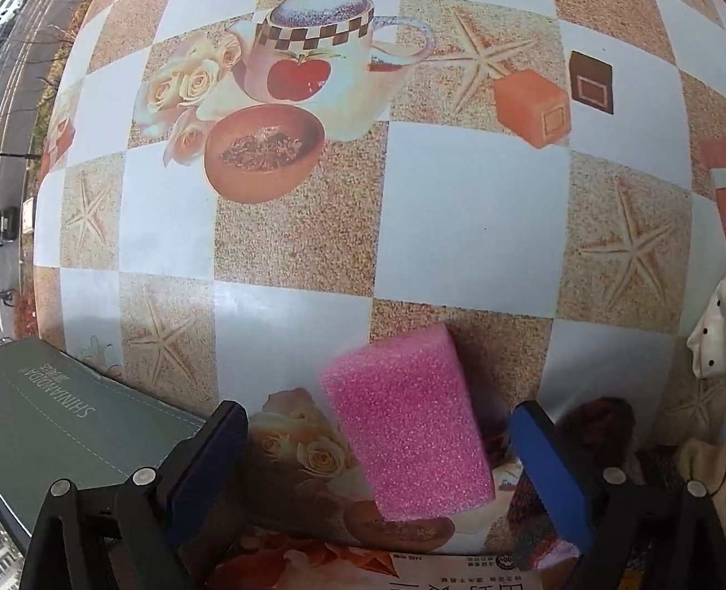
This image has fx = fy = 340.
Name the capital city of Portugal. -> Lisbon
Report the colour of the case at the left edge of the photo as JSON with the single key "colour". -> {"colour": "grey-green"}
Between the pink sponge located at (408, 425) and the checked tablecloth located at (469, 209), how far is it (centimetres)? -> Best guess: 7.9 cm.
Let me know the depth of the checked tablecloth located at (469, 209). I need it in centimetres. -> Approximately 11.6 cm.
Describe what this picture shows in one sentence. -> A pink sponge lies between the two jaws of a gripper on a table covered with a checked, printed tablecloth.
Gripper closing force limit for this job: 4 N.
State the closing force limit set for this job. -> 4 N
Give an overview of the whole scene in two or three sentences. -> A gripper with black and blue jaws is positioned around a pink block of sponge on a table. The table cover has a checked pattern printed with starfish, roses and a cup, and a grey-green case sits at the left. Part of a street is visible in the upper left corner.
